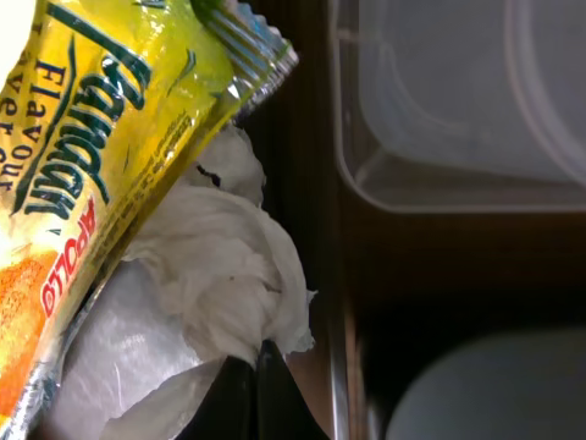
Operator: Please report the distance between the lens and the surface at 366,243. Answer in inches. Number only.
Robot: 4.4
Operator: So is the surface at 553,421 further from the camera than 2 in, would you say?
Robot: Yes.
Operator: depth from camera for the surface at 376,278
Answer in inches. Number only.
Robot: 4.5
